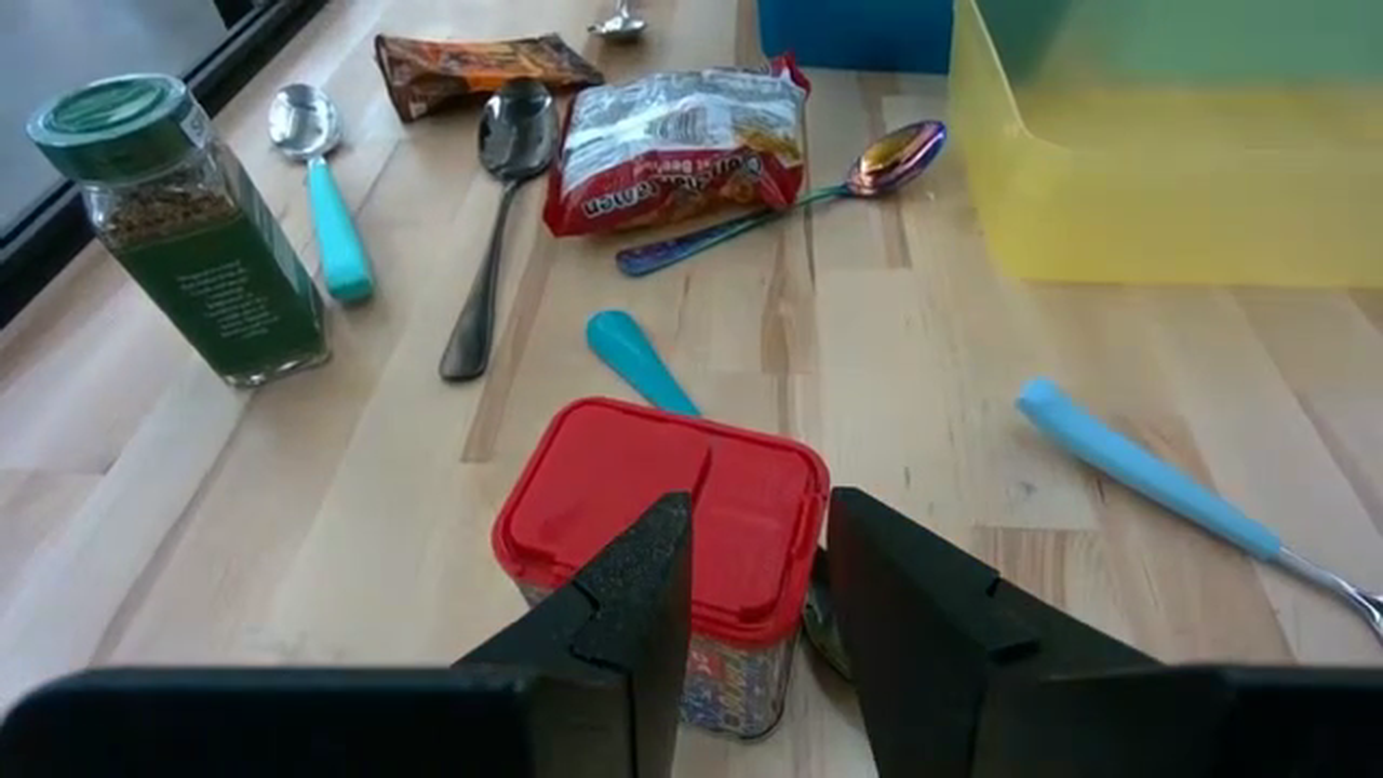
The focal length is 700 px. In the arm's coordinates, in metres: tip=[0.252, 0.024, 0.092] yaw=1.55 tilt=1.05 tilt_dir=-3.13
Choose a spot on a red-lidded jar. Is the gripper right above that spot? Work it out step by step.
Red-lidded jar: pixel (616, 474)
Spot straight below the gripper: (759, 596)
Gap right in the image ~ -0.029 m
Gap up in the image ~ 0.027 m
Image right, in the arm's axes = (cos(yaw), sin(yaw)) = (cos(1.55), sin(1.55)) = (0.021, 1.000)
Image up, in the arm's axes = (-sin(yaw), cos(yaw)) = (-1.000, 0.021)
Move = gap right * image right + gap up * image up = -0.029 * (0.021, 1.000) + 0.027 * (-1.000, 0.021) = (-0.028, -0.028) m
Target = tip + move = (0.252, 0.024) + (-0.028, -0.028) = (0.224, -0.004) m
Length of the move = sqrt((-0.028)**2 + (-0.028)**2) = 0.040 m
Lined up (within 0.02 m)? 0.040 >= 0.02, so no
